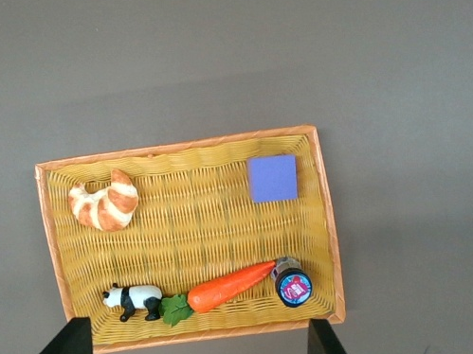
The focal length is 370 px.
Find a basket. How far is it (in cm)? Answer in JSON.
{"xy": [197, 228], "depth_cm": 56.8}
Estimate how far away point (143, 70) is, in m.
0.552
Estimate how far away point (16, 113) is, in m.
0.558
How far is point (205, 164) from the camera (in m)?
0.550
